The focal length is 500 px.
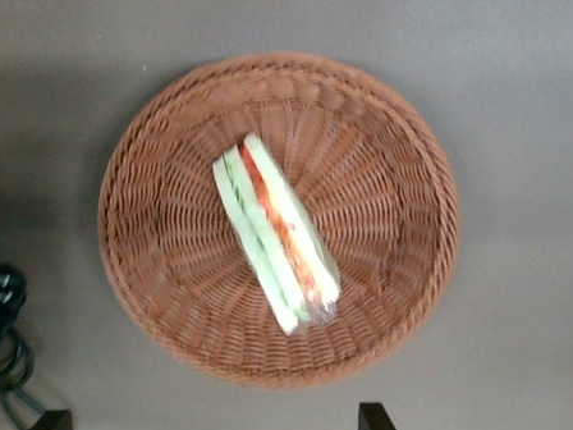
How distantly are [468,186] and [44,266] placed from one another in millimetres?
403

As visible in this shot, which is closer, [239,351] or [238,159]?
[238,159]

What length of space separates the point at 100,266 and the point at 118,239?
2.98 inches

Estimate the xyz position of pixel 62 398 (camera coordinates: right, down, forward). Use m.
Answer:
(-0.242, 0.198, 0.525)

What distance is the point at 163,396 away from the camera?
0.53 metres

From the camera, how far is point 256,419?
21.13 inches

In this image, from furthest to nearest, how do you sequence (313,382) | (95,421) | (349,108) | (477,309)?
(95,421) → (477,309) → (313,382) → (349,108)

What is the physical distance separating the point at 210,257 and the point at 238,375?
0.11 m

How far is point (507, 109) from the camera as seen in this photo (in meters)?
0.42

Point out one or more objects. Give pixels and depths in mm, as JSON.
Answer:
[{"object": "sandwich", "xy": [273, 238], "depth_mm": 359}, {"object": "basket", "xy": [385, 174], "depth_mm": 432}]

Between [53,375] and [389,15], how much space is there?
1.564ft

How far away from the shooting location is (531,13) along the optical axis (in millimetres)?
398

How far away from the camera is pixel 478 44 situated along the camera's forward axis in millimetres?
405

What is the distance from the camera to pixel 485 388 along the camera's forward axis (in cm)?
52.6

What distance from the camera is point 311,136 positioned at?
0.41 m

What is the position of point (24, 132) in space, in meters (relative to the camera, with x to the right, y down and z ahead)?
(-0.224, -0.070, 0.425)

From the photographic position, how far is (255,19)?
0.40m

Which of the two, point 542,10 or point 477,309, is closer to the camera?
point 542,10
